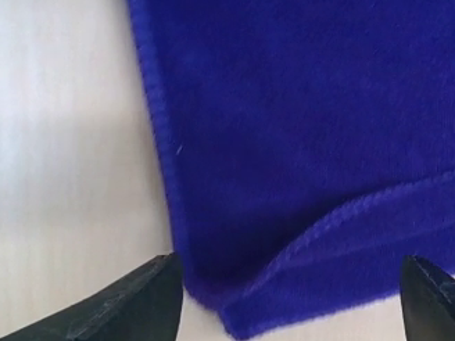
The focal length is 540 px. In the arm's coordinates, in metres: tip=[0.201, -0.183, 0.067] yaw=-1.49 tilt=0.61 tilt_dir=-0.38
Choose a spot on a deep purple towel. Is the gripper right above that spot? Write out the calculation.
Deep purple towel: pixel (451, 64)
Going straight down, the gripper lands at: (246, 198)
Offset right in the picture ≈ 0.078 m
Offset up in the picture ≈ 0.045 m
Picture right, in the arm's axes = (cos(yaw), sin(yaw)) = (cos(-1.49), sin(-1.49)) = (0.081, -0.997)
Picture up, in the arm's axes = (-sin(yaw), cos(yaw)) = (0.997, 0.081)
Move = offset right × picture right + offset up × picture up = 0.078 × (0.081, -0.997) + 0.045 × (0.997, 0.081) = (0.051, -0.074) m
Goal = tip + move = (0.201, -0.183) + (0.051, -0.074) = (0.252, -0.257) m
Distance to move = √(0.051² + (-0.074)²) = 0.090 m
Lined up (within 0.02 m)? 0.090 ≥ 0.02, so no
